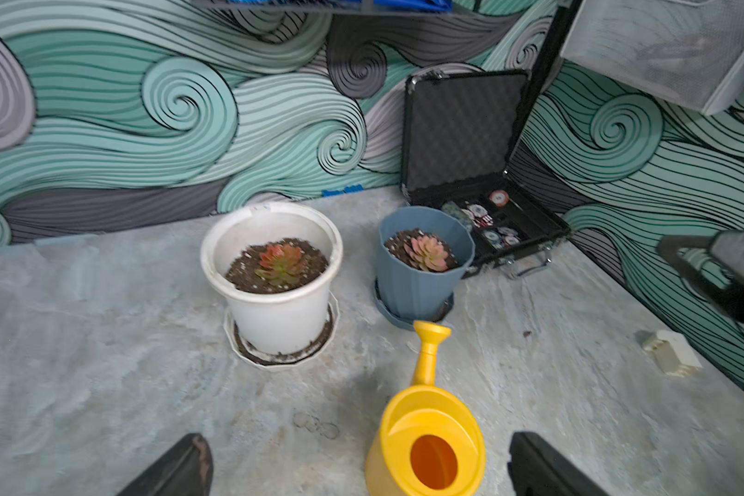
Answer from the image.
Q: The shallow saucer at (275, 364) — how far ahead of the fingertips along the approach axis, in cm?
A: 26.5 centimeters
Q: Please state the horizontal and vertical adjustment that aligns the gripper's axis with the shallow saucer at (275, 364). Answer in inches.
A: 4.6 inches to the left, 8.4 inches down
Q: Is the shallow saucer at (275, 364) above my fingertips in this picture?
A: yes
